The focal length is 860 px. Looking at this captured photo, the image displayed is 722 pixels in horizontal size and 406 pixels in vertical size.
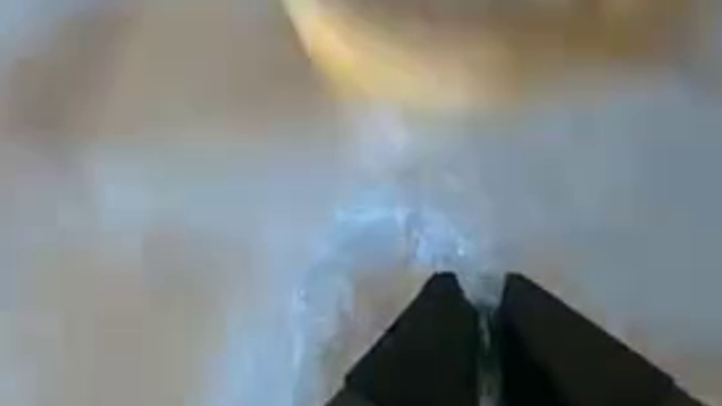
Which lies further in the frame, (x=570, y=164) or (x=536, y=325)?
(x=570, y=164)

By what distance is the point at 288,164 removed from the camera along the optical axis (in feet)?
0.837

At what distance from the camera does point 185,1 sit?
0.911 ft

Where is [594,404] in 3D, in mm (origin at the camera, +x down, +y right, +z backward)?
(16, 19, -70)

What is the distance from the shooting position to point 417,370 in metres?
0.077

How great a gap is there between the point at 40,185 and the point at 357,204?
9.4cm

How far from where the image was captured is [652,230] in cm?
24.1

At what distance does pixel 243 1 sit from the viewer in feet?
0.906

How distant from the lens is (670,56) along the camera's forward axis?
0.855 ft

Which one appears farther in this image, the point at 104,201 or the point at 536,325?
the point at 104,201

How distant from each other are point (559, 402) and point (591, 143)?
19.0 cm

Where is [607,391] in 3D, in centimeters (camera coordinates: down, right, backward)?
(1.6, 2.1, -7.2)

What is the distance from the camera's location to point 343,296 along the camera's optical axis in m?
0.240

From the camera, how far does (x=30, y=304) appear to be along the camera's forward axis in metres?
0.245

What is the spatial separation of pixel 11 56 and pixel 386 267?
0.138 m

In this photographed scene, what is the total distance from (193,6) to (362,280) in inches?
4.23

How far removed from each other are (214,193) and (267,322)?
4.2 centimetres

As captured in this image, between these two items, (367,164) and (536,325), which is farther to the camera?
(367,164)

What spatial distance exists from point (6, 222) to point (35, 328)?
3.4cm

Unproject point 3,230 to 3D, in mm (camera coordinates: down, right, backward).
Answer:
(8, -103, -253)

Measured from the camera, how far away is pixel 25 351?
24.0cm
